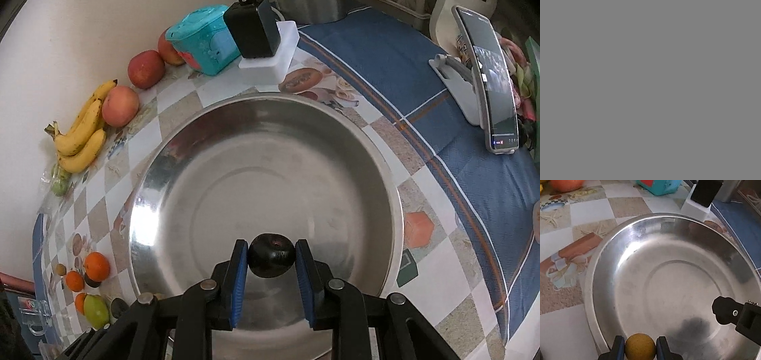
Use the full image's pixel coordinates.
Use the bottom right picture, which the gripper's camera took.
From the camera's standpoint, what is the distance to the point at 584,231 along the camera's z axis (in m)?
0.209

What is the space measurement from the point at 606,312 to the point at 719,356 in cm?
14.3

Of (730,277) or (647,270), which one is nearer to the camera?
(647,270)

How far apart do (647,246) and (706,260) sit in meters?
0.092

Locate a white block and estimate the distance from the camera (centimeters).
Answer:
(695, 209), 26.8 centimeters

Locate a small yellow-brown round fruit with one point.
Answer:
[640, 349]

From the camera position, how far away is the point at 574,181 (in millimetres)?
238

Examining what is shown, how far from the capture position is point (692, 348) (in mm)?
159

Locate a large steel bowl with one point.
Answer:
(687, 251)

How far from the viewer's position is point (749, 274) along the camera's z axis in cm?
20.8

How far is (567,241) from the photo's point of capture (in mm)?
195

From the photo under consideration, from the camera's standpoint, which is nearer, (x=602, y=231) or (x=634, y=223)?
(x=634, y=223)

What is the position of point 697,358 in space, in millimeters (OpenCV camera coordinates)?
(56, 97, 154)

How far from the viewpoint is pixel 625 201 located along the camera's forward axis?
0.265 m

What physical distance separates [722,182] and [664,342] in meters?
0.256

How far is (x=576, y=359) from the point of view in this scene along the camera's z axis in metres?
0.126

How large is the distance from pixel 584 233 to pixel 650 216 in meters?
0.095

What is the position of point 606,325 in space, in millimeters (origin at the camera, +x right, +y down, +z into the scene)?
(-39, 49, 133)

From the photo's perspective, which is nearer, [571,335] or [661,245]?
[571,335]

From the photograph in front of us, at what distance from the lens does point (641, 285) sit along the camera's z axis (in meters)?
0.185
